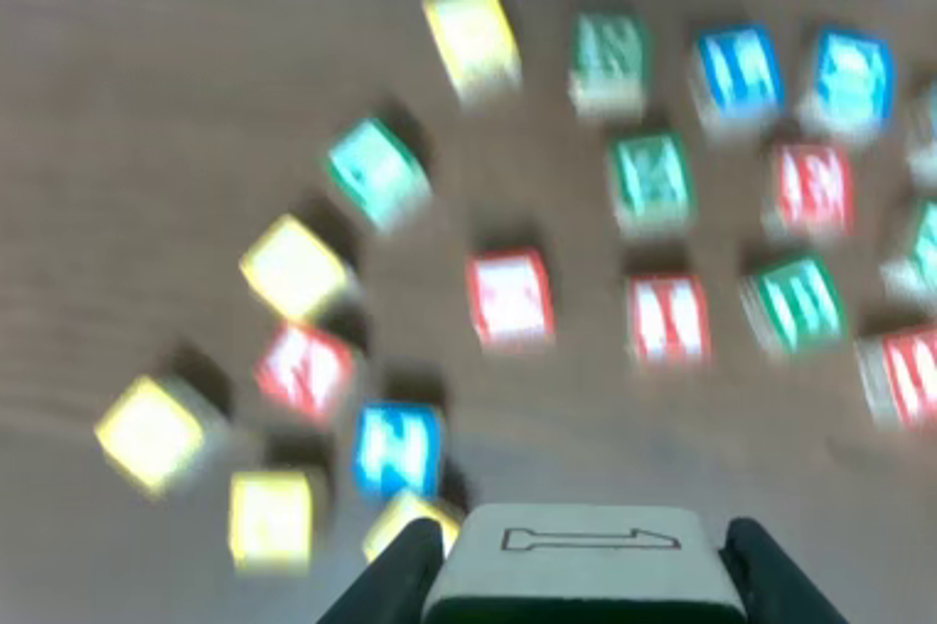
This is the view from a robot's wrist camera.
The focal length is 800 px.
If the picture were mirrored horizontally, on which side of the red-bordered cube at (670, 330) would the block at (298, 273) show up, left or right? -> right
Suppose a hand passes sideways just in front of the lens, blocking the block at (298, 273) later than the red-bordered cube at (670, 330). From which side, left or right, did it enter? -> right
